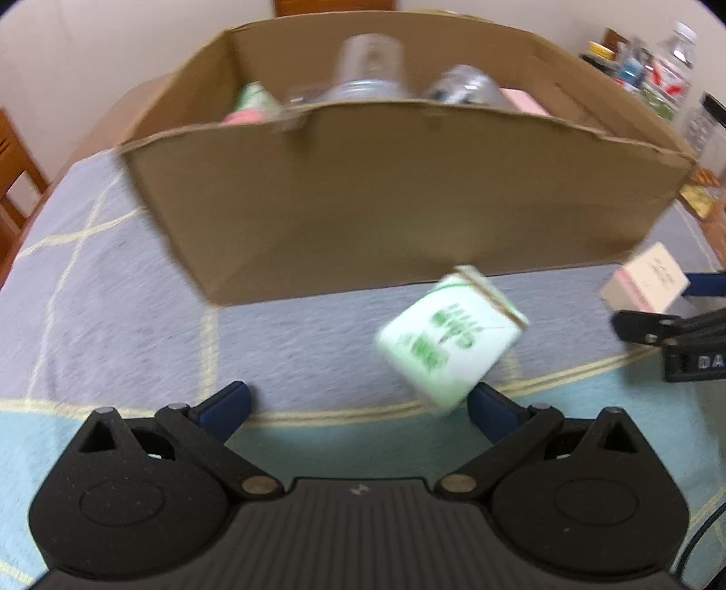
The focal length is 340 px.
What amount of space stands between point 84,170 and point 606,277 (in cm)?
51.7

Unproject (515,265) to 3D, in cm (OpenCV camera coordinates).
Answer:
(9.0, -2.3, 18.0)

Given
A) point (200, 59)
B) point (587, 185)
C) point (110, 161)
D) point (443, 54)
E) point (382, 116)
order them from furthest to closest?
point (110, 161)
point (443, 54)
point (200, 59)
point (587, 185)
point (382, 116)

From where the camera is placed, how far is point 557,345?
16.5 cm

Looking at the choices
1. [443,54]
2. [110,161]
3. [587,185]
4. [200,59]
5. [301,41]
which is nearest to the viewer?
[587,185]

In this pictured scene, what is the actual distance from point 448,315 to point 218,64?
232 millimetres

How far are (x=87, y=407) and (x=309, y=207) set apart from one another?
167mm

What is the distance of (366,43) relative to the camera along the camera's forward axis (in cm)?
16.3

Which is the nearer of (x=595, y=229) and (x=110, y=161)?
(x=595, y=229)

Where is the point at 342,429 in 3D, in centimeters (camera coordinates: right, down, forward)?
(-0.7, 5.5, 14.4)

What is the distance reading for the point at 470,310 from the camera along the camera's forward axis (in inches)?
5.88

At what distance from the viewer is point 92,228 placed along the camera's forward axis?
215 mm

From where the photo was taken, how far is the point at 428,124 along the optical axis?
9.4 cm

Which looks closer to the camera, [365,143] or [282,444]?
[365,143]

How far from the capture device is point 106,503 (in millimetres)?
42

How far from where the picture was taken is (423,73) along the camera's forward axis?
10.24 inches

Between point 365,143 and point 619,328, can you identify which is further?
point 619,328

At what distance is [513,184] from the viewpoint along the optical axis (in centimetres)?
12.0

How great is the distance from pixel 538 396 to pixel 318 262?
0.13 m

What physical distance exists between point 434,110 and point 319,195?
5.0cm

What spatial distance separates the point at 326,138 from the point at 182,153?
0.05 metres

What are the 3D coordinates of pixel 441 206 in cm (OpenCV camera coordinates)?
(3.2, -3.9, 12.7)

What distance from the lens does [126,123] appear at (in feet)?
1.09
